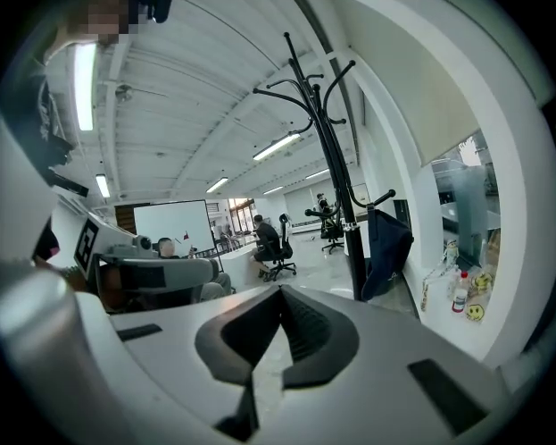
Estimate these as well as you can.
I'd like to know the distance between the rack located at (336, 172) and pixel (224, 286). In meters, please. 1.74 metres
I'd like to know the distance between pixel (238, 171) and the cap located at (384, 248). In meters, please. 4.40 metres
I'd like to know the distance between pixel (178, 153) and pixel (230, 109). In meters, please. 1.56 metres
